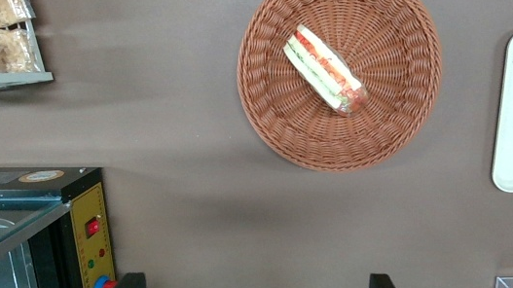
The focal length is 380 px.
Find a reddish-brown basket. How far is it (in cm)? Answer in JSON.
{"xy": [354, 5], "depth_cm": 55.5}
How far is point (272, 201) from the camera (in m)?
0.653
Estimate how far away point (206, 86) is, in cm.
60.4
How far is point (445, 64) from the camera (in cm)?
58.8
